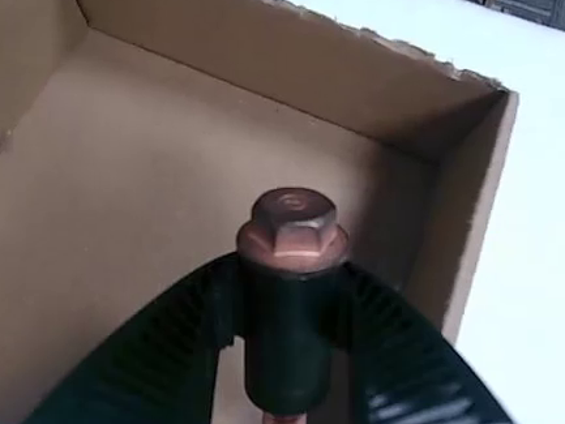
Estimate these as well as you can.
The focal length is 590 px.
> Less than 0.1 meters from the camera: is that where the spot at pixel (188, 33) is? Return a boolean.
false
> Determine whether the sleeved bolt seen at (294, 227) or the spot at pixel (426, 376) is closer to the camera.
spot at pixel (426, 376)
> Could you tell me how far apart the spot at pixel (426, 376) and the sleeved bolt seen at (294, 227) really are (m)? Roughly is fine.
0.04
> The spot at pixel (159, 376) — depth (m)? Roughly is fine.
0.10
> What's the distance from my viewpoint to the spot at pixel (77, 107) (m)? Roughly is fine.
0.21
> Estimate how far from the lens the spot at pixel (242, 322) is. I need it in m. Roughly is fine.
0.14
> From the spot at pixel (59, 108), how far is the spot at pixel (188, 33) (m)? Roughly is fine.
0.05
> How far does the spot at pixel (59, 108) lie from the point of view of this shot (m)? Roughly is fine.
0.21
